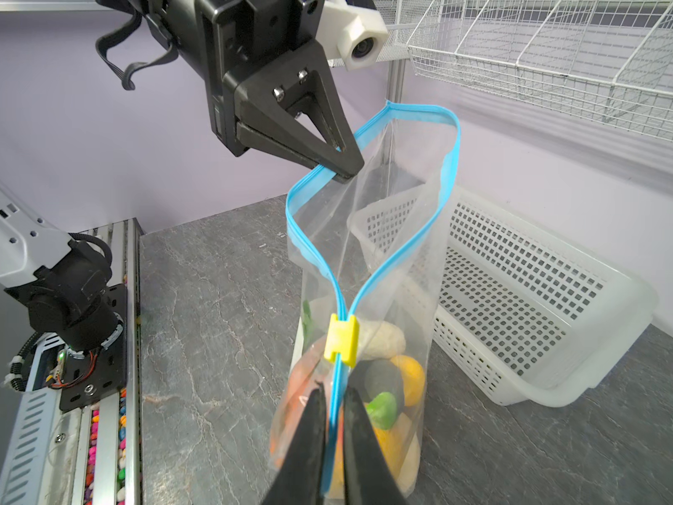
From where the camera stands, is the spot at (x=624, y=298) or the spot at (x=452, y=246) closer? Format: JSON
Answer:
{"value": "spot at (x=624, y=298)"}
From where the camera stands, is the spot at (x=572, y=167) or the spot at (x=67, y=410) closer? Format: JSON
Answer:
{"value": "spot at (x=67, y=410)"}
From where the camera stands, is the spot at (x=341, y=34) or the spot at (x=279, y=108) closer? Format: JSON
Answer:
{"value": "spot at (x=279, y=108)"}
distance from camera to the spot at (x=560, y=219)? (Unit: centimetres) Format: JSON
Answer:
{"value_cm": 55.1}
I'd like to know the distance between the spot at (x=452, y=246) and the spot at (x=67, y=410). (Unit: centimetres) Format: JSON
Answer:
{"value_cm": 63.9}
